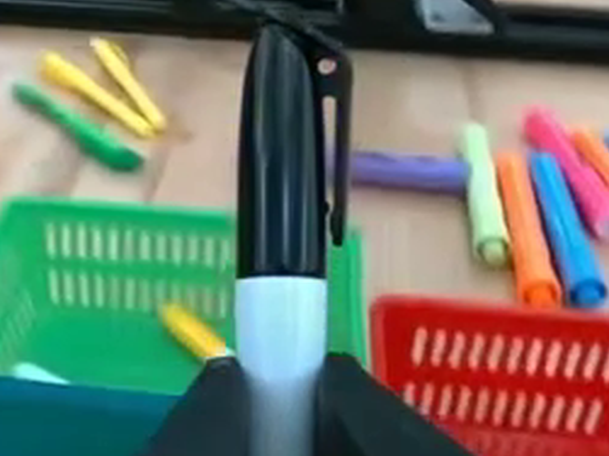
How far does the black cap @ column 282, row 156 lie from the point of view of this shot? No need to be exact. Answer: 0.10 m.
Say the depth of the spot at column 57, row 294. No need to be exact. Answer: 0.34 m.
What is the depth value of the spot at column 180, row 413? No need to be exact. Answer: 0.08 m.
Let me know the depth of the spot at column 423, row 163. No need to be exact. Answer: 0.46 m.
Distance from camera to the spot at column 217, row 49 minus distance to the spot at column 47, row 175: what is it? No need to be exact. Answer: 0.15 m.
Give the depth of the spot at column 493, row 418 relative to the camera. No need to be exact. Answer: 0.32 m.
